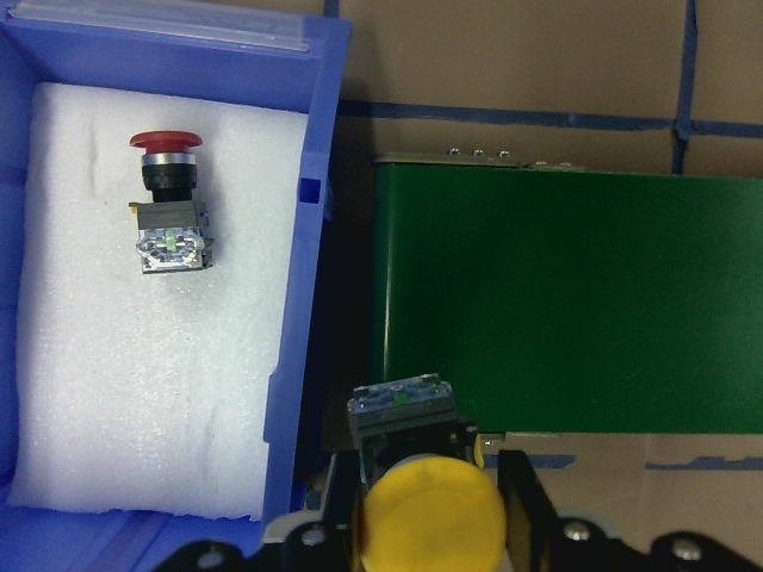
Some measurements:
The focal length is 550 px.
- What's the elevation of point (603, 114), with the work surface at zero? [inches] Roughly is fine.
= 0
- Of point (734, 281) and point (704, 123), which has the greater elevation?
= point (734, 281)
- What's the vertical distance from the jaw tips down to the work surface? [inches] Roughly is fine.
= 9
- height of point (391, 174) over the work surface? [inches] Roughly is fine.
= 3
